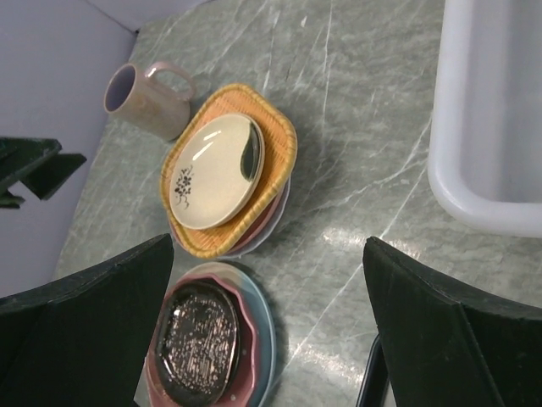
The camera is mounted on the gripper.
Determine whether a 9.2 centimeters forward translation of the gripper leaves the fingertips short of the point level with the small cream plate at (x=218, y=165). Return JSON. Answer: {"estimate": true}
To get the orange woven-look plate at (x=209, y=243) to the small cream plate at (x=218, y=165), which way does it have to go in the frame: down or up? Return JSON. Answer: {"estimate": "up"}
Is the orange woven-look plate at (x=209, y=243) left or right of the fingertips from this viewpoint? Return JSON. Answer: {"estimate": "left"}
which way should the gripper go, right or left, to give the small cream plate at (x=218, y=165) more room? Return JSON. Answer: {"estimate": "right"}
